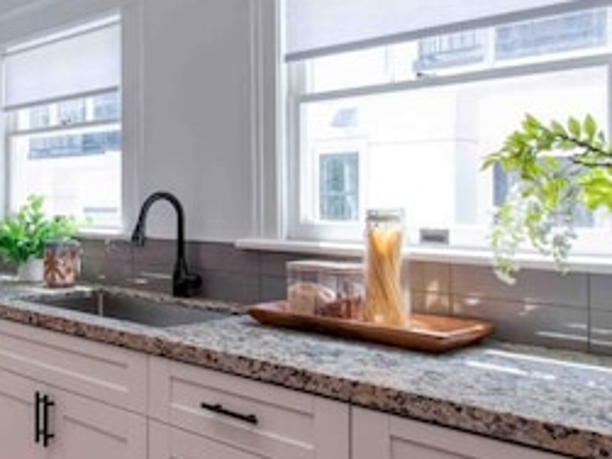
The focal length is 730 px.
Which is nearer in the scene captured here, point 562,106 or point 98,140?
point 562,106

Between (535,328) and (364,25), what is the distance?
3.17ft

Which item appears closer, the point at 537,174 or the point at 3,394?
the point at 537,174

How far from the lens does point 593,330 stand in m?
1.91

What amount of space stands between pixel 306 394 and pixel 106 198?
1.82 m

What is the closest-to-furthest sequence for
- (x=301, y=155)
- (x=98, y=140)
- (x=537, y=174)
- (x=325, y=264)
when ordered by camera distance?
(x=537, y=174) < (x=325, y=264) < (x=301, y=155) < (x=98, y=140)

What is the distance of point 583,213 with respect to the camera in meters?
2.00

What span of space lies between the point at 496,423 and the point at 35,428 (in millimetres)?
1390

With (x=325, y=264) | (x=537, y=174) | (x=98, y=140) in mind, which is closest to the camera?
(x=537, y=174)

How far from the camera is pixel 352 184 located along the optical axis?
2378 mm

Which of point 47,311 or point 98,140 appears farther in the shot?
point 98,140

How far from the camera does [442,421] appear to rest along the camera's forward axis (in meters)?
1.38

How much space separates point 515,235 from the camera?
1820mm

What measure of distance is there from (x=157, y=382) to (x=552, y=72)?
48.9 inches

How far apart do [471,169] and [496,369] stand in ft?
2.23

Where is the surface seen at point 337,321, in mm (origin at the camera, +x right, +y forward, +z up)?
(65, 1951, -230)

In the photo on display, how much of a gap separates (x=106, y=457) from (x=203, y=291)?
0.81m

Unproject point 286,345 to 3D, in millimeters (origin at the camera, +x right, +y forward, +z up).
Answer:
(-57, 1781, -271)

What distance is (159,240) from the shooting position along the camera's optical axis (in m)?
2.76

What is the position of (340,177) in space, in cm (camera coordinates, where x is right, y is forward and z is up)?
(9, 240, 17)

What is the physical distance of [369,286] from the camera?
200 cm

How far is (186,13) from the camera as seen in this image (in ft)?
8.64

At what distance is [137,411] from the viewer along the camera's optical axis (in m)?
1.85
